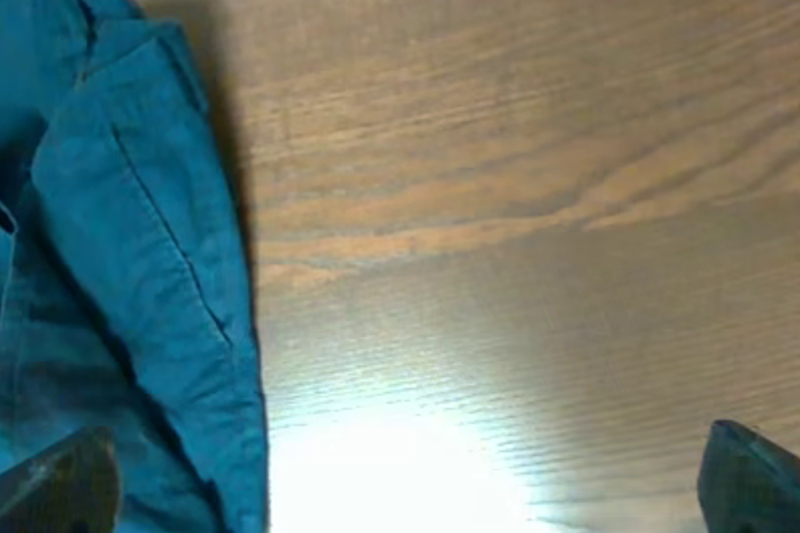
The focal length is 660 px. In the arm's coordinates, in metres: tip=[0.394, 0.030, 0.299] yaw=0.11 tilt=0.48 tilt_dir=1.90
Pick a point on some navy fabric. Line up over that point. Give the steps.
Navy fabric: pixel (9, 307)
Where the gripper would land: (463, 314)
Error right in the image ≈ -0.246 m
Error up in the image ≈ 0.007 m
Image right, in the arm's axes = (cos(yaw), sin(yaw)) = (cos(0.11), sin(0.11)) = (0.994, 0.110)
Image up, in the arm's axes = (-sin(yaw), cos(yaw)) = (-0.110, 0.994)
Move = error right × image right + error up × image up = -0.246 × (0.994, 0.110) + 0.007 × (-0.110, 0.994) = (-0.245, -0.020) m
Goal = tip + move = (0.394, 0.030) + (-0.245, -0.020) = (0.149, 0.010) m
Distance to move = √((-0.245)² + (-0.020)²) = 0.246 m
Lined up already (within 0.02 m)? 0.246 ≥ 0.02, so no
